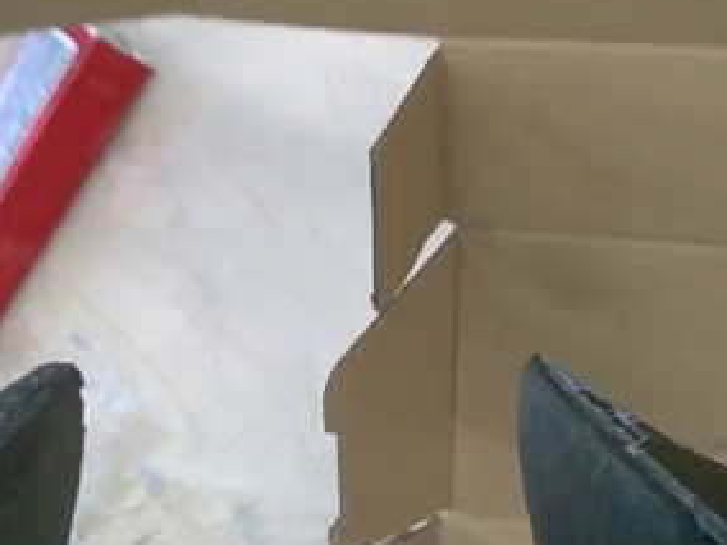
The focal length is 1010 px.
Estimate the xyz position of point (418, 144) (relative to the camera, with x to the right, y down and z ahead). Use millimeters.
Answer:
(11, -26, 206)

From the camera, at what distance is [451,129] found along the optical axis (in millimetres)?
213

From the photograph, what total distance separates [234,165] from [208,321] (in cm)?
7.2

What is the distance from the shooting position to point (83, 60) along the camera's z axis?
0.465 m

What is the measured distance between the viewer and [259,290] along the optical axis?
435 millimetres

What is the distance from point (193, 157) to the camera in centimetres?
47.0

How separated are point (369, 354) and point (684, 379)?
7.7 centimetres

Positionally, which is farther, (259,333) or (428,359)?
(259,333)

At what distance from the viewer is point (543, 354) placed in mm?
247

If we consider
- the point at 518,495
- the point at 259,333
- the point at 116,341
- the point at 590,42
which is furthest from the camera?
the point at 116,341

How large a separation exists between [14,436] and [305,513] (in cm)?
30.0

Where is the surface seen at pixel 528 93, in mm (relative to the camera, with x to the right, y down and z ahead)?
(33, -36, 203)

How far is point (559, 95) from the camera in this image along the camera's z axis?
0.663ft

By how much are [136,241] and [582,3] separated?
1.094 ft

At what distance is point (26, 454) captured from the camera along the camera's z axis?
11.7 centimetres

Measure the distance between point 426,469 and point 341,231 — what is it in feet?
0.570

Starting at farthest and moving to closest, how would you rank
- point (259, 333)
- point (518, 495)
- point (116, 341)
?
point (116, 341), point (259, 333), point (518, 495)

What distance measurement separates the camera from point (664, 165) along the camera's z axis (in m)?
0.209

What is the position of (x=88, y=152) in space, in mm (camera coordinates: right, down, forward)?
(-138, -60, 496)

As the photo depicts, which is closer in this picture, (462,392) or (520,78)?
(520,78)

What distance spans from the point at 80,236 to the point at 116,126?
5.8cm

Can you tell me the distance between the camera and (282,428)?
41.5 cm

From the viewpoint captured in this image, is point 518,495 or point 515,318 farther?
point 518,495
